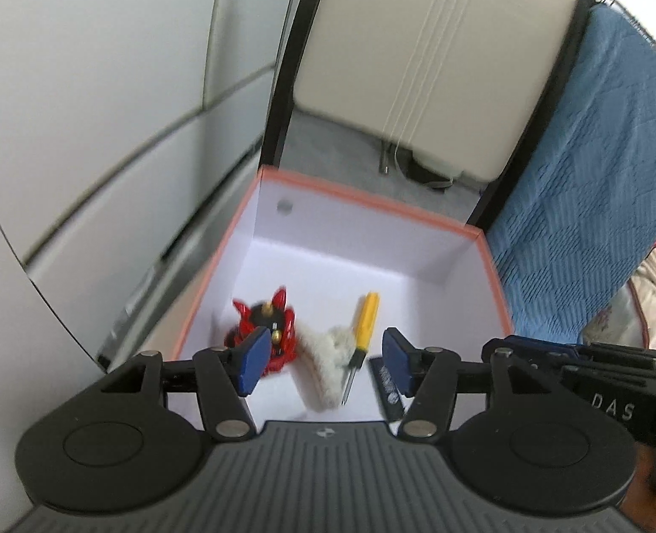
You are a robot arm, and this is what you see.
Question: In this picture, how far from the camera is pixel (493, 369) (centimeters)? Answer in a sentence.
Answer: Relative to the camera, pixel (493, 369) sits at a depth of 8.5 cm.

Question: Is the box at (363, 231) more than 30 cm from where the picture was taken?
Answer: Yes.

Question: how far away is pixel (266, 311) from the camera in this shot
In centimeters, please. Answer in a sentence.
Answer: The image puts pixel (266, 311) at a depth of 27.4 cm.

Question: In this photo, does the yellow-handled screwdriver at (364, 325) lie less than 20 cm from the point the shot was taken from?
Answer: No.

